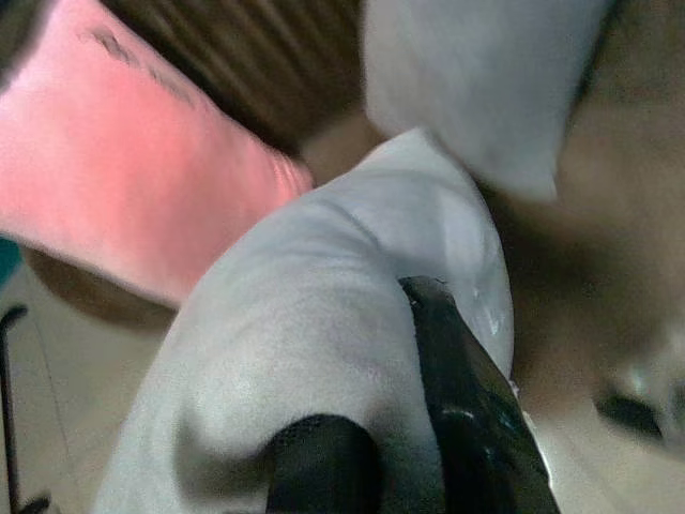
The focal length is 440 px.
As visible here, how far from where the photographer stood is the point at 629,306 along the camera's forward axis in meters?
0.450

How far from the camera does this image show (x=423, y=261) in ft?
0.372

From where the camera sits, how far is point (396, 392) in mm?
58

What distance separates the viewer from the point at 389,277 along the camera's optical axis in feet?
0.255

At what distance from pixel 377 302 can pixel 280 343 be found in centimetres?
1.6

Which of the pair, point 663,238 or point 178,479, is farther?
point 663,238

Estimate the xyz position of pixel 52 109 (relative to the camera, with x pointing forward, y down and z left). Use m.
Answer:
(0.418, -0.140, 0.280)

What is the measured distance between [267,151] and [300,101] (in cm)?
10.6

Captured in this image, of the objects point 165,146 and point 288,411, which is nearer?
point 288,411

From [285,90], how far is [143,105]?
21.3 centimetres

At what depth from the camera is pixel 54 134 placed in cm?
41.7

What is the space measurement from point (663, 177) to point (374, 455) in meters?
0.548

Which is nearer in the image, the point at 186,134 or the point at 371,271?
the point at 371,271

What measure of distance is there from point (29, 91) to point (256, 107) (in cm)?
27.1

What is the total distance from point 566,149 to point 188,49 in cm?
48.4

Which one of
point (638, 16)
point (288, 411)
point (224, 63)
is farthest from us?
point (224, 63)

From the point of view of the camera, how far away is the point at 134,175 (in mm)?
449

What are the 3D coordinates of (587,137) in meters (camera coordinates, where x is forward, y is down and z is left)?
(0.515, -0.139, -0.289)

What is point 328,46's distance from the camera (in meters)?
0.578

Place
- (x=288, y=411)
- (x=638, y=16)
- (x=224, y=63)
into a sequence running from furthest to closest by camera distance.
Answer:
(x=224, y=63)
(x=638, y=16)
(x=288, y=411)

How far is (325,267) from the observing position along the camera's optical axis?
0.239 ft

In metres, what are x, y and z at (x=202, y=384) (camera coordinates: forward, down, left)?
(0.063, 0.019, 0.020)

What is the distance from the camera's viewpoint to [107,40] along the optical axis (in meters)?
0.452
